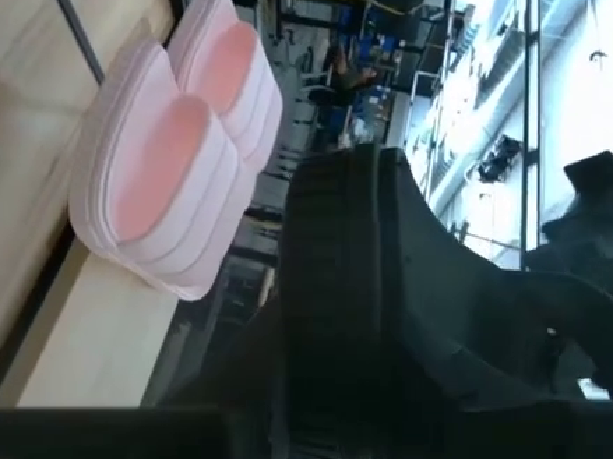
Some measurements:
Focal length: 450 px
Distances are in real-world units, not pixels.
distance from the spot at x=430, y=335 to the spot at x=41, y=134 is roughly 16.4 inches
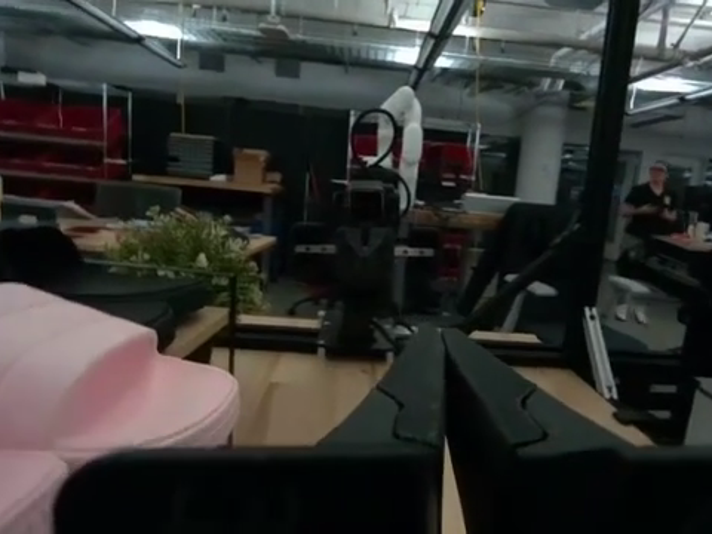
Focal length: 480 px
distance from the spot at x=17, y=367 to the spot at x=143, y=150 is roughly 210.7 inches
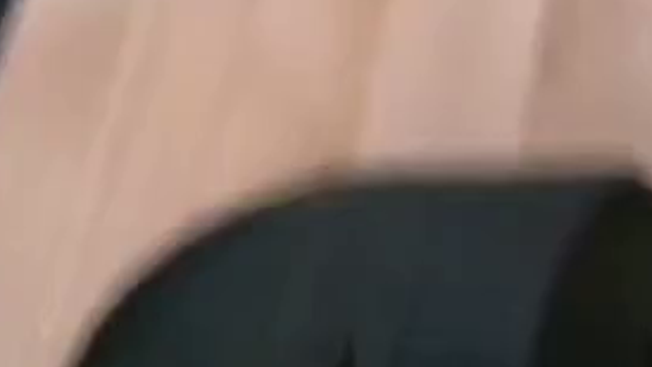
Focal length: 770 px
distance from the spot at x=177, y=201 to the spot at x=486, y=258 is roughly 5.0 inches
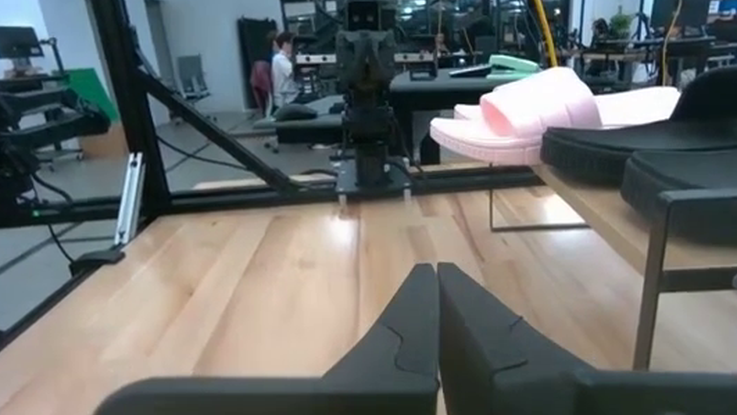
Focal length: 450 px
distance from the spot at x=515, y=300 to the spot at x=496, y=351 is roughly 15.7 inches
